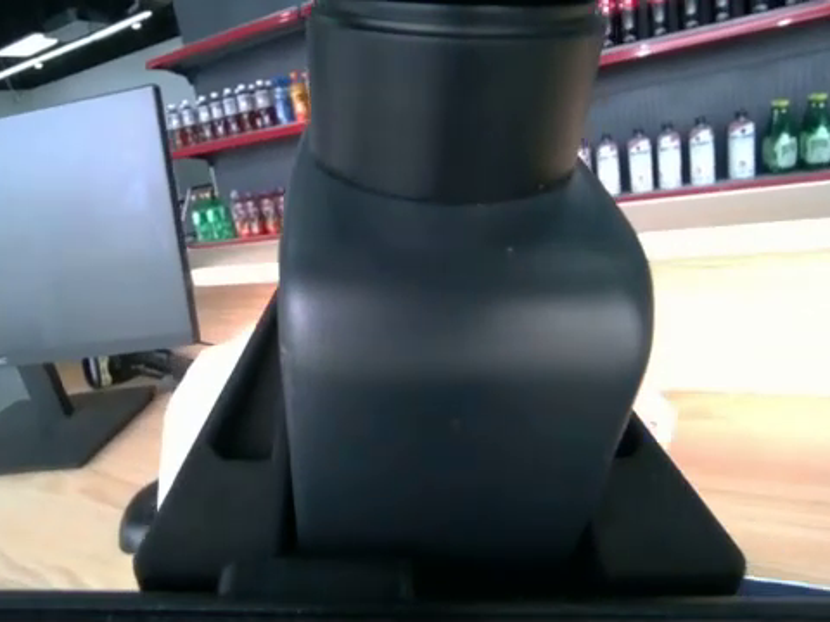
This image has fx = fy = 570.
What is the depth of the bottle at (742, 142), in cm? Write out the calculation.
Physical span ≈ 17.8 cm
Edges: (742, 111), (742, 178)
Span in pixels = 178 - 111 = 67 px
Depth = focal length × physical span / span in pixels = 570 × 17.8 / 67 = 151.4 cm
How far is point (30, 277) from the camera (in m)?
0.666
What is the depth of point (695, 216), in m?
0.431
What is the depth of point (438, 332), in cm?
5.8
